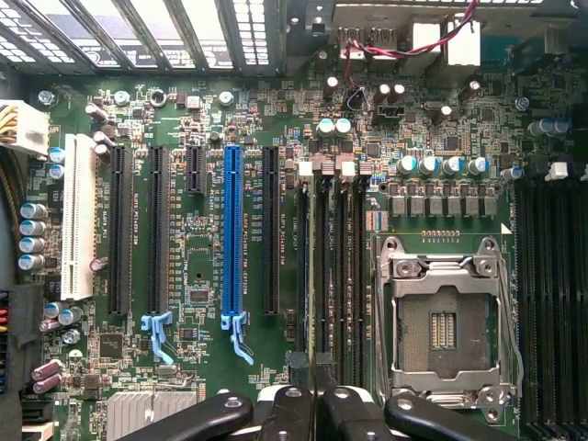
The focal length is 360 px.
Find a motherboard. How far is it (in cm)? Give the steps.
Position in the image: (230, 227)
Endpoints: (23, 255), (519, 250)
Apparent size = √((519 − 23)² + (255 − 250)²) = 496 px
Physical size ≈ 27.6 cm
Distance from the camera = focal length × physical size ÷ apparent size = 360 × 27.6 ÷ 496 = 20.0 cm
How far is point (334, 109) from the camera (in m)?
0.21
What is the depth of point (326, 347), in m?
0.20
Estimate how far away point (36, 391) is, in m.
0.19
